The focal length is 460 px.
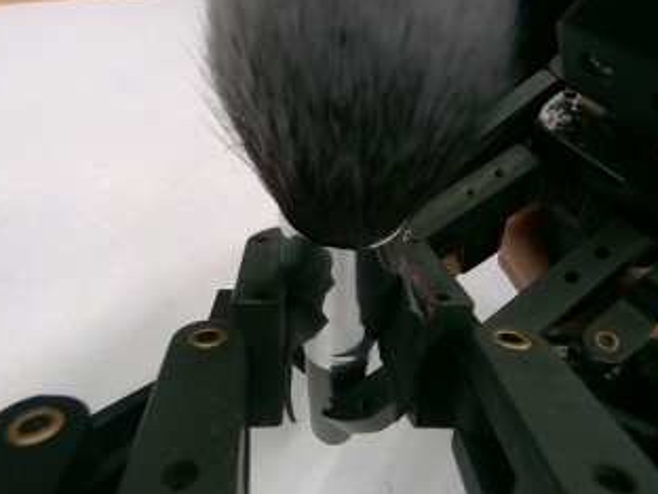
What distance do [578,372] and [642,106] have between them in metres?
0.067

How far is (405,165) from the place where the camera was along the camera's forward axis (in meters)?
0.066

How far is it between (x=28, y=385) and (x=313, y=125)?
0.582 ft

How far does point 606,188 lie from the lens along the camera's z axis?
0.127 m

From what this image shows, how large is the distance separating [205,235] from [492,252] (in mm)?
166

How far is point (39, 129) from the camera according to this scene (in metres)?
0.274

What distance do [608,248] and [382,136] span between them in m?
0.085

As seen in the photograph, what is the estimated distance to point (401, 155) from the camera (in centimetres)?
6.4

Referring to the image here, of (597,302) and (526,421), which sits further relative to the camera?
(597,302)

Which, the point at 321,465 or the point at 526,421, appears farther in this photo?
the point at 321,465

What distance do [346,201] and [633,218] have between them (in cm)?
9.5

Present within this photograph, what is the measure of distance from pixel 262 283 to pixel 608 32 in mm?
102

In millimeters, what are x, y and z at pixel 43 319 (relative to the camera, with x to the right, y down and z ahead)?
(-128, 33, 193)

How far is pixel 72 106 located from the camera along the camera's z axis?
0.302 meters

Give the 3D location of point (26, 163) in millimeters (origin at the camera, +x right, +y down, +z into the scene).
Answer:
(-177, -49, 251)

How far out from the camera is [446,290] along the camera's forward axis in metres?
0.081

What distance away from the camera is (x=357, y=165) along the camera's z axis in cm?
6.5

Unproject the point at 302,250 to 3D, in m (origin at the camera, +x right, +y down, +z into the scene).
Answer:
(-0.005, 0.001, 0.078)

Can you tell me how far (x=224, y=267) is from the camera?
0.256 metres

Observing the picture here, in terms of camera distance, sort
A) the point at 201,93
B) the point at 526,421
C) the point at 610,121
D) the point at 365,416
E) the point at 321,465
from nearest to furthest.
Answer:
the point at 526,421 → the point at 365,416 → the point at 610,121 → the point at 321,465 → the point at 201,93

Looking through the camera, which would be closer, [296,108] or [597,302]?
[296,108]

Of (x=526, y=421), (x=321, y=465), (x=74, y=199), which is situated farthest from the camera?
(x=74, y=199)

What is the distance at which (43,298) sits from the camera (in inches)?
7.86
